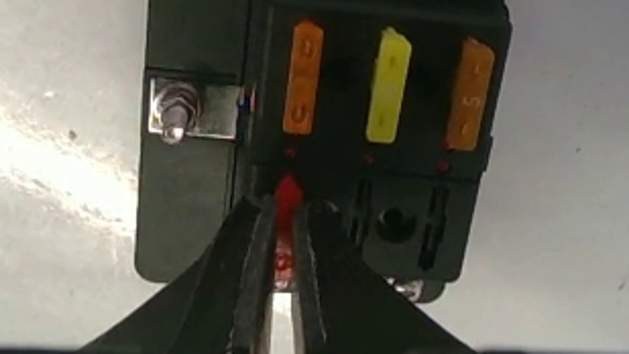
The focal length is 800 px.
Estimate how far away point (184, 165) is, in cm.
17.0
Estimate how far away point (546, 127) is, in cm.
17.5
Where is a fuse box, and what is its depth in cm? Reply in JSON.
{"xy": [330, 13], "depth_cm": 14.6}
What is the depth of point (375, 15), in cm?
14.6
